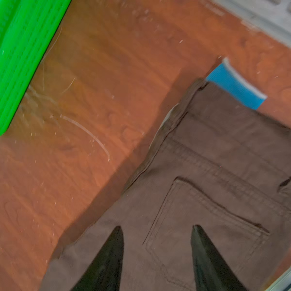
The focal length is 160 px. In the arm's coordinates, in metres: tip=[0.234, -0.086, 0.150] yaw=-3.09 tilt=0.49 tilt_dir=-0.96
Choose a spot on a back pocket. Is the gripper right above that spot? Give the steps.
Back pocket: pixel (211, 209)
Going straight down, the gripper lands at: (182, 179)
Error right in the image ≈ 0.036 m
Error up in the image ≈ -0.033 m
Image right, in the arm's axes = (cos(yaw), sin(yaw)) = (cos(-3.09), sin(-3.09)) = (-0.999, -0.052)
Image up, in the arm's axes = (-sin(yaw), cos(yaw)) = (0.052, -0.999)
Move = error right × image right + error up × image up = 0.036 × (-0.999, -0.052) + (-0.033) × (0.052, -0.999) = (-0.038, 0.031) m
New position = tip + move = (0.234, -0.086) + (-0.038, 0.031) = (0.196, -0.055) m
Distance to move = √((-0.038)² + 0.031²) = 0.049 m
Lined up (within 0.02 m)? 0.049 ≥ 0.02, so no
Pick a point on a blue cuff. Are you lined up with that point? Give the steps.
Blue cuff: pixel (236, 83)
Going straight down, the gripper lands at: (182, 179)
Error right in the image ≈ 0.065 m
Error up in the image ≈ 0.115 m
Image right, in the arm's axes = (cos(yaw), sin(yaw)) = (cos(-3.09), sin(-3.09)) = (-0.999, -0.052)
Image up, in the arm's axes = (-sin(yaw), cos(yaw)) = (0.052, -0.999)
Move = error right × image right + error up × image up = 0.065 × (-0.999, -0.052) + 0.115 × (0.052, -0.999) = (-0.059, -0.118) m
New position = tip + move = (0.234, -0.086) + (-0.059, -0.118) = (0.175, -0.204) m
Distance to move = √((-0.059)² + (-0.118)²) = 0.132 m
Lined up (within 0.02 m)? 0.132 ≥ 0.02, so no
